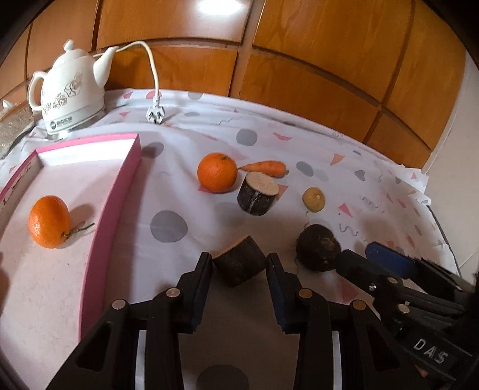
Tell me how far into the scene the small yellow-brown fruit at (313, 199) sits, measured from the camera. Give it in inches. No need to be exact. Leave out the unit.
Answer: 8
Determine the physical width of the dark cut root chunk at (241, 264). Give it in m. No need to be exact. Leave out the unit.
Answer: 0.03
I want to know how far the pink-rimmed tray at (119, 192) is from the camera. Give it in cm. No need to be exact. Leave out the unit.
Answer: 13
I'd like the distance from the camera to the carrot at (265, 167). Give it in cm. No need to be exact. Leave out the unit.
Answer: 22
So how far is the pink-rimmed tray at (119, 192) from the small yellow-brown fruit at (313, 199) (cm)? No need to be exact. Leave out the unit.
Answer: 19
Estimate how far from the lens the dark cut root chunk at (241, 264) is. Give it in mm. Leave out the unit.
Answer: 106
